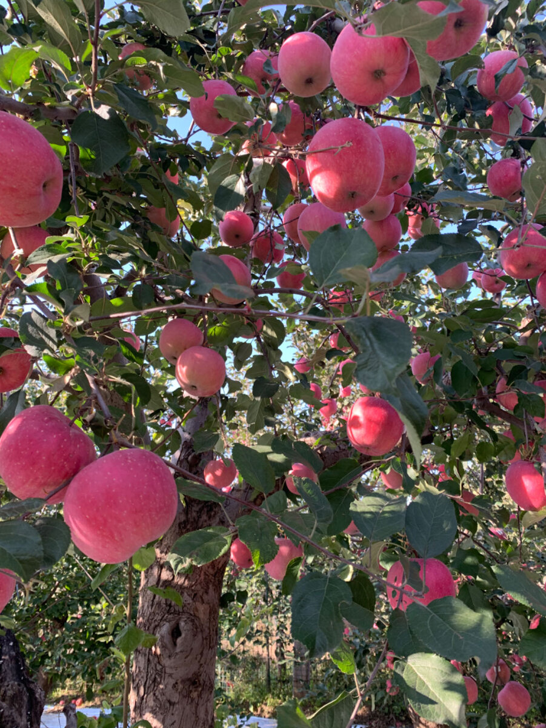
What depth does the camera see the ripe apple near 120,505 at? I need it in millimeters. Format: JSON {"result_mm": 485}
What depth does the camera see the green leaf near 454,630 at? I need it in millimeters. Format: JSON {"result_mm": 459}
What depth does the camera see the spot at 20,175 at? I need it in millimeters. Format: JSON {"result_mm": 523}
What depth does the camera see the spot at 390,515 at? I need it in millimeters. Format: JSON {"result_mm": 569}
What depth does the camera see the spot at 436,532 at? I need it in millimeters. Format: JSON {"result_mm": 557}
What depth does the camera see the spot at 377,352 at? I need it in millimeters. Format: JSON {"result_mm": 363}
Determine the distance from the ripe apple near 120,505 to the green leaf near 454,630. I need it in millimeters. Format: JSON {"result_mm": 270}
